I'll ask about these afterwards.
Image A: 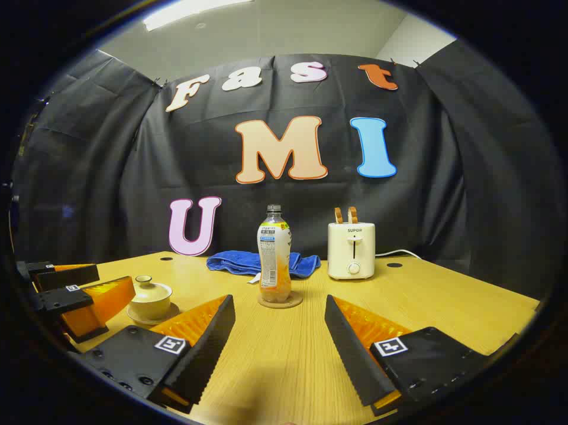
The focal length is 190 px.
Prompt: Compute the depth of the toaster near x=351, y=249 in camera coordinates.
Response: 45.8 cm

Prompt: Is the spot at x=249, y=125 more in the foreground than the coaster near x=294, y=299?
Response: no

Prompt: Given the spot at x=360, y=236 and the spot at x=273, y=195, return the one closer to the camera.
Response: the spot at x=360, y=236

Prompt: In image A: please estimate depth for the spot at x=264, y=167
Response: 76.8 cm

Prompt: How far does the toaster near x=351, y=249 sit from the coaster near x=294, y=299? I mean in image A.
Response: 20.7 cm

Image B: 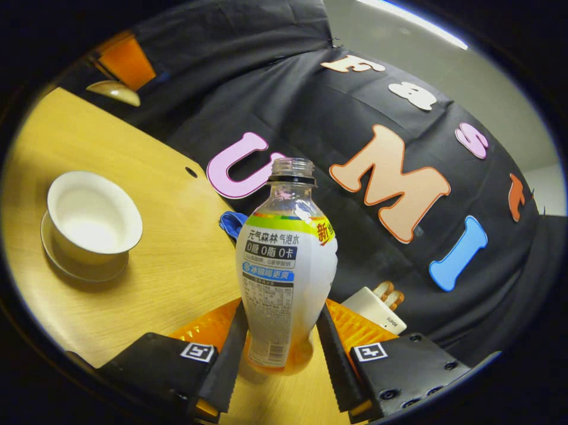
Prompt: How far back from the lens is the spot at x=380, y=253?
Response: 52.9 cm

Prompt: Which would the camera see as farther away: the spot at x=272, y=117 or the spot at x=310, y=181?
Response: the spot at x=272, y=117

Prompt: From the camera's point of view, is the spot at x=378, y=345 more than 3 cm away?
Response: yes

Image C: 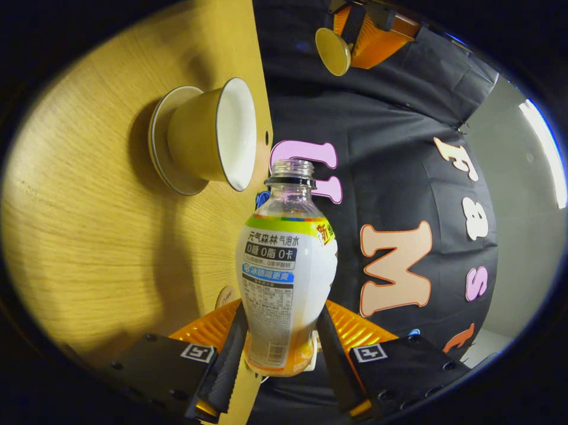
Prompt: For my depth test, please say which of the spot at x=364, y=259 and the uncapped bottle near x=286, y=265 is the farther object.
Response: the spot at x=364, y=259

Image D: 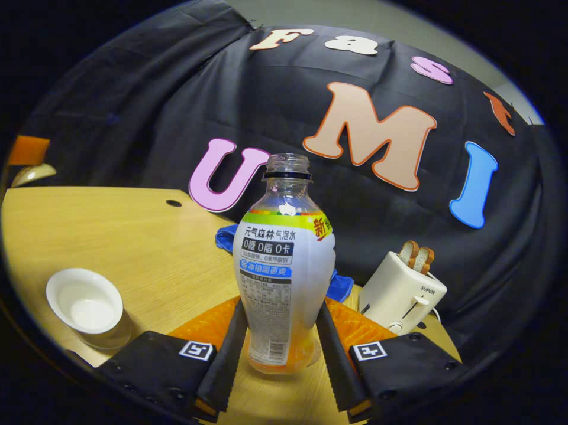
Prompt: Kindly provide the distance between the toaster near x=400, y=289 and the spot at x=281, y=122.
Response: 65.1 cm

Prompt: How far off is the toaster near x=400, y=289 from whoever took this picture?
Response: 26.7 cm

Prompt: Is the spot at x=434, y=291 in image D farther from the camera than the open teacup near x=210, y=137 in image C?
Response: yes

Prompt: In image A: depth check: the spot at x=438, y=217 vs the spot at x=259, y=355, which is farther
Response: the spot at x=438, y=217

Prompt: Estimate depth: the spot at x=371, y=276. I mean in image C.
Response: 58.0 cm

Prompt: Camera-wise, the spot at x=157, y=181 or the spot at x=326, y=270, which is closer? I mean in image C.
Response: the spot at x=326, y=270

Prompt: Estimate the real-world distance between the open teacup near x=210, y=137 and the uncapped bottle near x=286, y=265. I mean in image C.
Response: 9.6 cm

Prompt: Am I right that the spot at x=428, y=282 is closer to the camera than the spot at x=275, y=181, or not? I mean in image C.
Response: no

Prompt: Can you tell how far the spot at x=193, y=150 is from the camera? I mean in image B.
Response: 78.1 cm

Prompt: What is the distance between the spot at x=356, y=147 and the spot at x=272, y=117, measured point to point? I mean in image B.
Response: 39.7 cm

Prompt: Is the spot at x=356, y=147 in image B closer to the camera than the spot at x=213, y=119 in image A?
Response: yes

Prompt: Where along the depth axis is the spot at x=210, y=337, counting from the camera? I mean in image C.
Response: 7.9 cm

